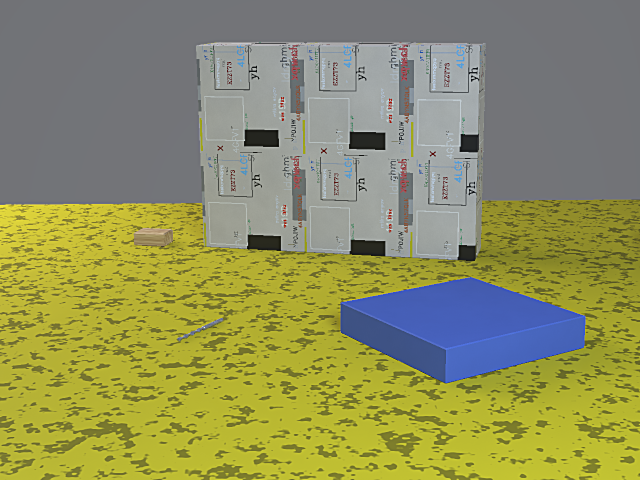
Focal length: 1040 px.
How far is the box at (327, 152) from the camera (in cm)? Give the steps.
Real size ~ 27.9 cm
Endpoints: (200, 152), (482, 152)
Size in pixels = 482 - 200 = 282 px
Depth = focal length * real size / size in pixels = 1040 * 27.9 / 282 = 102.9 cm
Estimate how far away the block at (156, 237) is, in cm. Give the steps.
Real size ~ 3.9 cm
Endpoints: (134, 237), (172, 237)
Size in pixels = 172 - 134 = 38 px
Depth = focal length * real size / size in pixels = 1040 * 3.9 / 38 = 106.7 cm
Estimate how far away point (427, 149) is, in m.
0.983
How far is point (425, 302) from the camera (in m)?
0.783
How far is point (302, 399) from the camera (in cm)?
66.6
